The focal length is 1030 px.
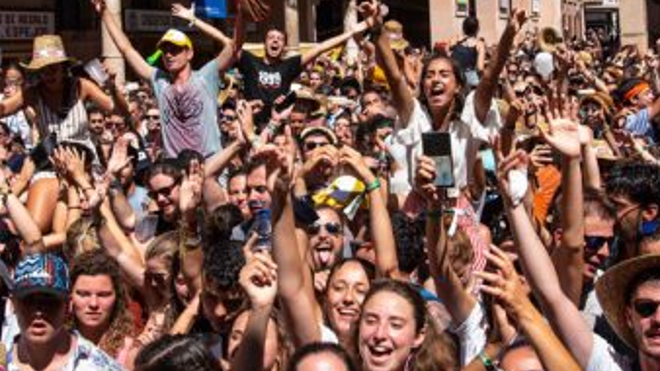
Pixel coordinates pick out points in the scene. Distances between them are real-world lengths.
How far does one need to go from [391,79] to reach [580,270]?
1896 mm

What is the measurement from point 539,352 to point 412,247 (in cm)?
205

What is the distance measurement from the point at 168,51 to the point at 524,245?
4.07m

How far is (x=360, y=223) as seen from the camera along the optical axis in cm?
563

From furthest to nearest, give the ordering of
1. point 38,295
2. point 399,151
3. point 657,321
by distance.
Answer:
point 399,151
point 38,295
point 657,321

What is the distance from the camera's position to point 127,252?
5.07 m

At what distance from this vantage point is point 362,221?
561 centimetres

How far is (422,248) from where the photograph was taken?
5.06m

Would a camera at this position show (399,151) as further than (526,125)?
No

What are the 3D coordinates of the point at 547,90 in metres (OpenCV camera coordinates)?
(0.90, -0.39, 4.23)

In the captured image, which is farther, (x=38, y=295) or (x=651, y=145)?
(x=651, y=145)

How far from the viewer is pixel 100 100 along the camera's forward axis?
7099 mm

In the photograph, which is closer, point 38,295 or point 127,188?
point 38,295

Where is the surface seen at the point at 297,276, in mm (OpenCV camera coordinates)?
(-114, 321, 3674)

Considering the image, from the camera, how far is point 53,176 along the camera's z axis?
589 centimetres

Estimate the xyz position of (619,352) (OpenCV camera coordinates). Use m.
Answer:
(0.95, 0.55, 3.40)

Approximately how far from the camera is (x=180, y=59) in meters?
6.98

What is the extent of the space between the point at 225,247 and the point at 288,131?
594 millimetres

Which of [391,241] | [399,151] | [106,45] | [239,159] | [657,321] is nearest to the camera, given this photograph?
[657,321]

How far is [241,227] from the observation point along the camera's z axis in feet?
18.5

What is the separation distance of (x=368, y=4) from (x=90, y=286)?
89.7 inches

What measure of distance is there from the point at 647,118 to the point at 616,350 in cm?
596

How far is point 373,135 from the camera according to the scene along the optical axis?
7816 mm
